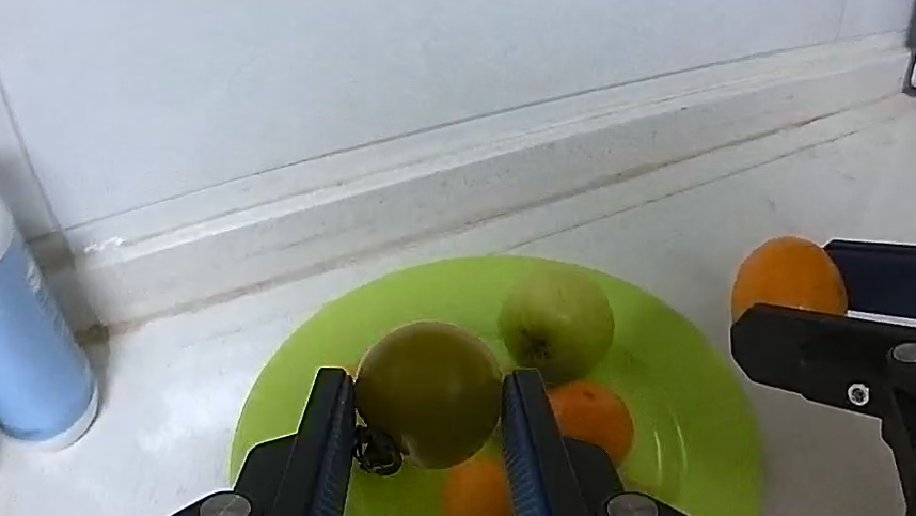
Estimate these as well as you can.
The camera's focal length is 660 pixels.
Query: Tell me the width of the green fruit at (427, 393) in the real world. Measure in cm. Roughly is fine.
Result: Approximately 3cm.
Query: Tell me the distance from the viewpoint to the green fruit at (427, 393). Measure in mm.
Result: Maybe 111mm.
